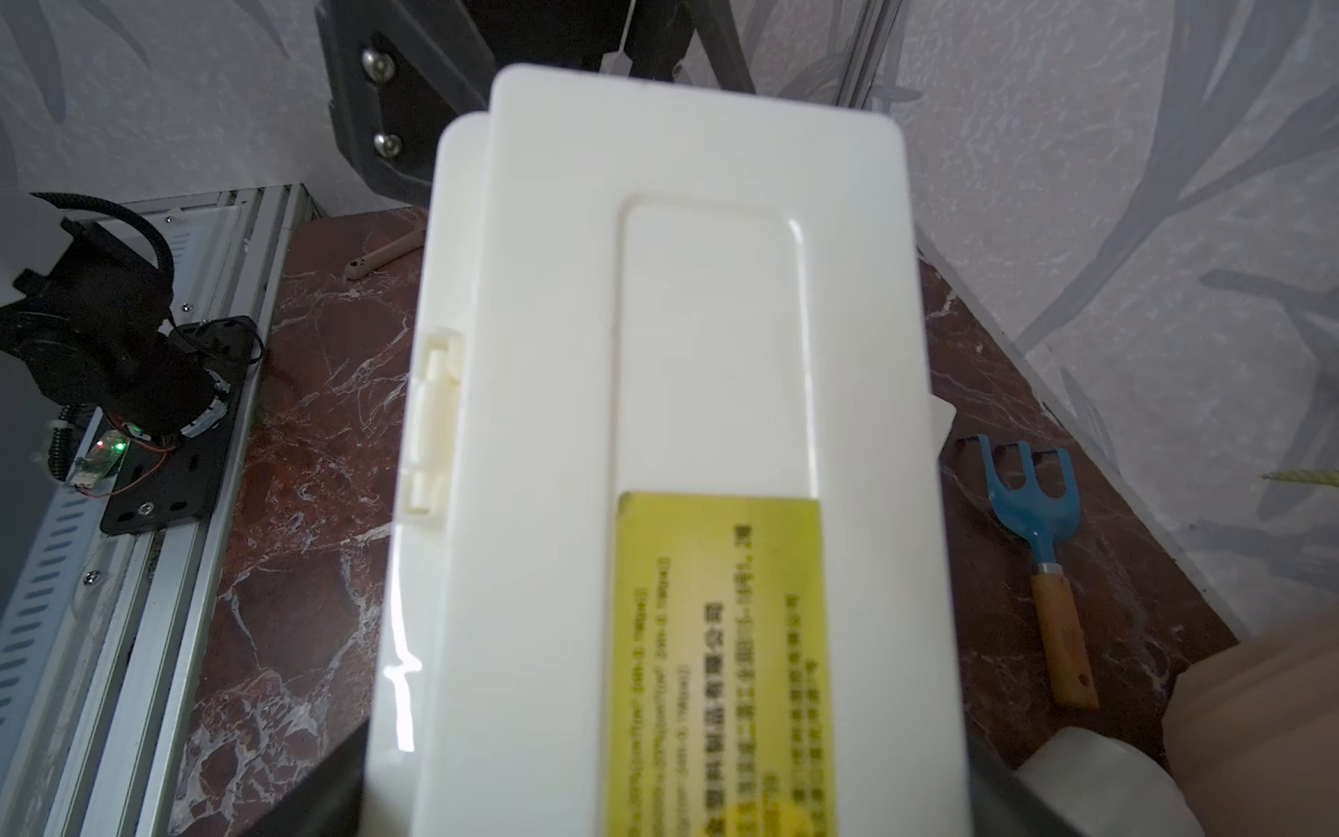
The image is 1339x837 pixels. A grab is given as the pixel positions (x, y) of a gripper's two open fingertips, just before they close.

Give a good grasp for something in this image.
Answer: [[1001, 555], [1073, 561]]

